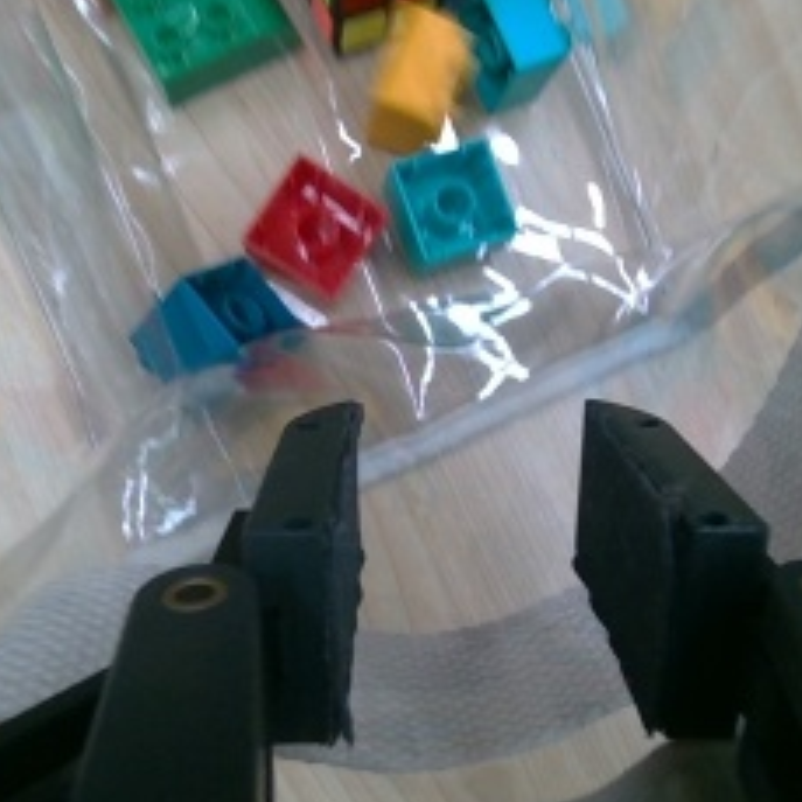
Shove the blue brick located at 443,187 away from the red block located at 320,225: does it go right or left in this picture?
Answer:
right
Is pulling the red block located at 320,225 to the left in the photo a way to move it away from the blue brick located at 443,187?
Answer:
yes
